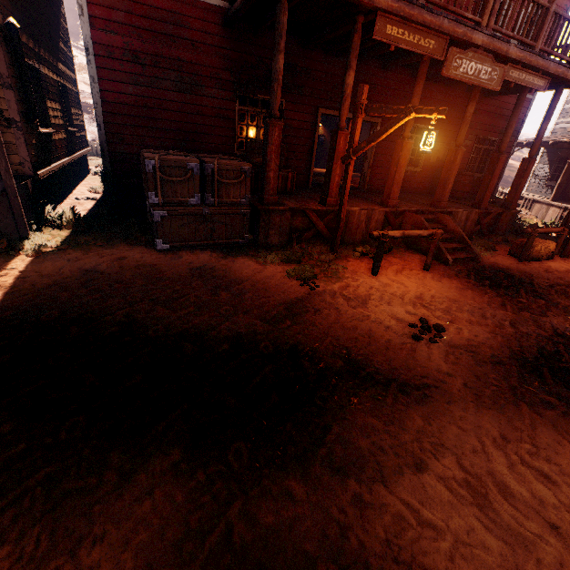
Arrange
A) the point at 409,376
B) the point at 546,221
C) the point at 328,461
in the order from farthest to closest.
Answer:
the point at 546,221 > the point at 409,376 > the point at 328,461

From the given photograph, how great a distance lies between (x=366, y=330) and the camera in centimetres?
417

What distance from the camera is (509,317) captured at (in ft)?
16.4

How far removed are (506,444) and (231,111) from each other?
883cm

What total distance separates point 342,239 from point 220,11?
613 centimetres

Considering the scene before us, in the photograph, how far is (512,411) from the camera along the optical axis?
307 cm

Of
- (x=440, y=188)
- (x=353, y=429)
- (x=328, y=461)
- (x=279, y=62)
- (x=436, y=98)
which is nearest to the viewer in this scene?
(x=328, y=461)

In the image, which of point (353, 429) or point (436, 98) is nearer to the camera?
point (353, 429)

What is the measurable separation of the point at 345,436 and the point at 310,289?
2894 millimetres

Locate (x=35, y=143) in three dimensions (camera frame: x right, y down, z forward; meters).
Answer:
(-6.12, -3.47, 7.19)

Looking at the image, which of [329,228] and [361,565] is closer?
[361,565]

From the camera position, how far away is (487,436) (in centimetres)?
273

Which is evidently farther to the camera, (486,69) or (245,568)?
(486,69)

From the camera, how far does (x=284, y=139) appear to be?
883 cm

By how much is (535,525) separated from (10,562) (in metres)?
3.40

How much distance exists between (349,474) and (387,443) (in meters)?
0.49

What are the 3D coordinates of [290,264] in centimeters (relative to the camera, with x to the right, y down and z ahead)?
(12, -43, 614)

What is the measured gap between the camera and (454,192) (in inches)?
441

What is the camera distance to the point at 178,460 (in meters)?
2.24

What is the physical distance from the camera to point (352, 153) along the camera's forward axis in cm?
580

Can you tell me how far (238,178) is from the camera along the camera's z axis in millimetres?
6265

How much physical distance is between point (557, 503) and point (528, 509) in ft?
0.82

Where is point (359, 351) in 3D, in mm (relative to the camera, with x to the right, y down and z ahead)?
(950, 850, 3730)
